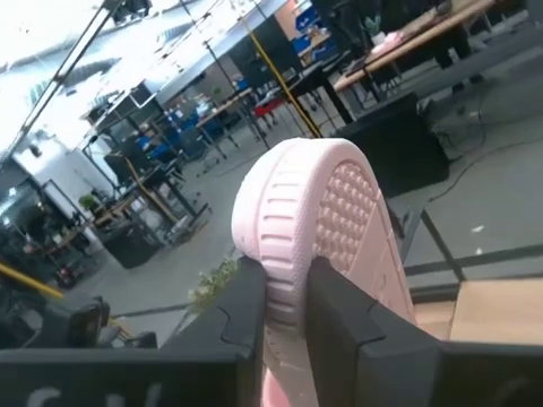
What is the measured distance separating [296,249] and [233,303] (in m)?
0.028

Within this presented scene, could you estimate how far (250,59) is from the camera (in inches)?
137.28

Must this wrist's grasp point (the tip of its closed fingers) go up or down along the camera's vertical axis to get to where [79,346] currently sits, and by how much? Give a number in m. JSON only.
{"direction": "down", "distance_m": 0.125}

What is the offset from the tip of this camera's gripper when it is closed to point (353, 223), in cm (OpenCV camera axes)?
(2.4, -1.3, 1.8)

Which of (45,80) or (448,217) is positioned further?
(45,80)

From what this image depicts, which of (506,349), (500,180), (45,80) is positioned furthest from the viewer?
(45,80)

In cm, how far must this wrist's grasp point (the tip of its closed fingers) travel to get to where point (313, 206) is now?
2.1

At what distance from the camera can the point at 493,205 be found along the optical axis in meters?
1.987

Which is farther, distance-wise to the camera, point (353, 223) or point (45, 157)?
point (45, 157)

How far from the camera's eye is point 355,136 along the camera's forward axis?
251.1cm

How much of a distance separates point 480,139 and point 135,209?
4242 millimetres

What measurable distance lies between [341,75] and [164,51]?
326.3 centimetres

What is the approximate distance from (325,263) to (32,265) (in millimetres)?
6087

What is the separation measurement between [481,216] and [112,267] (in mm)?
5212

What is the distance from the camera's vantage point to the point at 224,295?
78 mm

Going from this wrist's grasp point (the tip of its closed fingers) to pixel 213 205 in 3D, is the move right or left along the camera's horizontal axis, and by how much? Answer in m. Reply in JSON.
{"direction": "left", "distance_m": 0.870}

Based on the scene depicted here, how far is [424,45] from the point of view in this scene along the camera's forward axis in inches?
99.72

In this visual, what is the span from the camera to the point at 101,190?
17.373 feet

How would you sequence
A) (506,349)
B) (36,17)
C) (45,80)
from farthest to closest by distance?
(45,80), (36,17), (506,349)

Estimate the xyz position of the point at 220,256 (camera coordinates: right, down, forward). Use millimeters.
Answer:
(-550, 557, 3844)

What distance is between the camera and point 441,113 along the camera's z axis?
9.541 feet

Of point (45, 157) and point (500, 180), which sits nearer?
point (500, 180)

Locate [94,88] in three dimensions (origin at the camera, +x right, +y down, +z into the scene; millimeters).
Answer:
(-2547, -1650, 5104)

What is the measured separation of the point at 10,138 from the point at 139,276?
8.567 feet

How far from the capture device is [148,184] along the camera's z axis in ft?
16.973

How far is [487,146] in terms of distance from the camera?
2489 millimetres

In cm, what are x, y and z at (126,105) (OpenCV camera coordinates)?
(-212.2, -142.6, 521.3)
